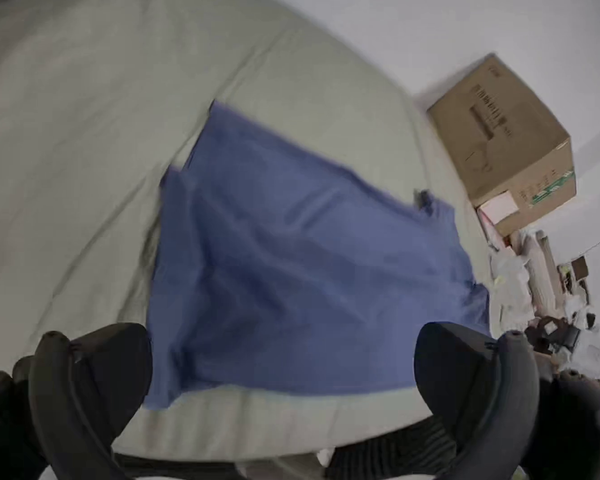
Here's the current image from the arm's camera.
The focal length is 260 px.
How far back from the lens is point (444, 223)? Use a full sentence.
The camera sees point (444, 223) at a depth of 0.53 m.

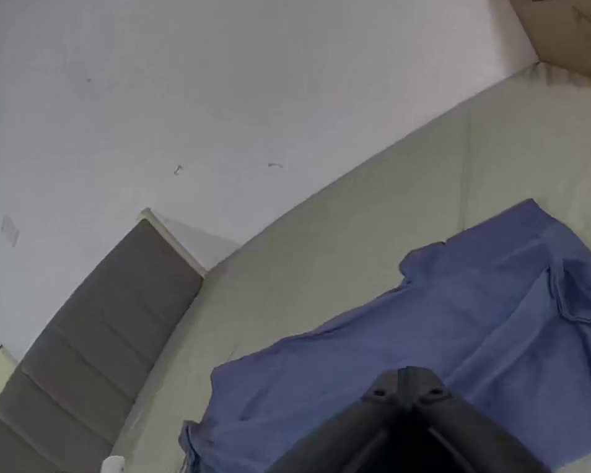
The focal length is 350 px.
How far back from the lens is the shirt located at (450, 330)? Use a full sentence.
The camera sees the shirt located at (450, 330) at a depth of 0.34 m.

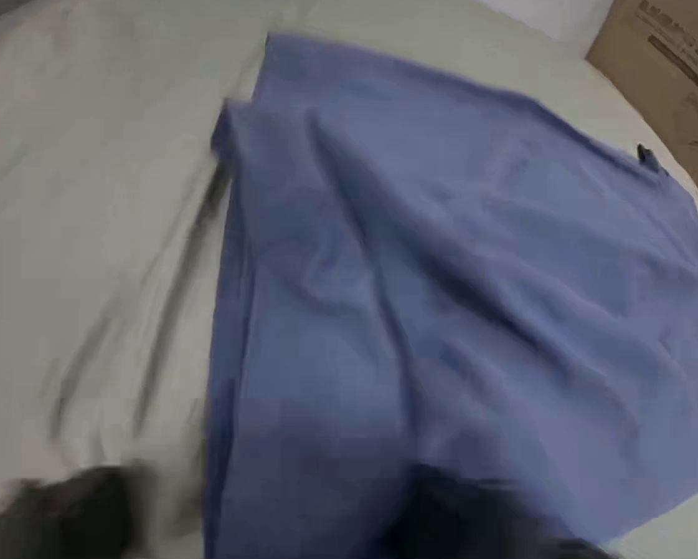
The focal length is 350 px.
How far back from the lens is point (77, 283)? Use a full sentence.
The camera sees point (77, 283) at a depth of 0.10 m.

